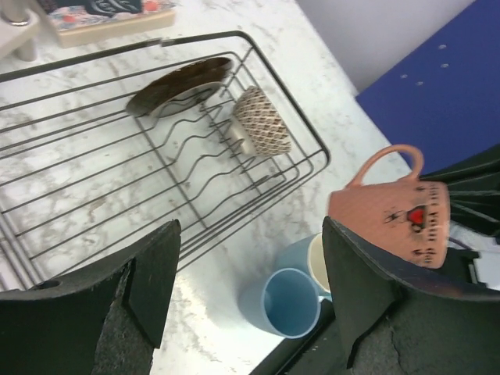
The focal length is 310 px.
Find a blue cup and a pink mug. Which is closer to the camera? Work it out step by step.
Blue cup: at (280, 304), depth ≈ 43.1 cm
Pink mug: at (401, 215), depth ≈ 22.7 cm
Compare the depths: 22.7 < 43.1
Answer: pink mug
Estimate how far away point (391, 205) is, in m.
0.23
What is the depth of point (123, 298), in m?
0.09
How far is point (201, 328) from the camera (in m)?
0.40
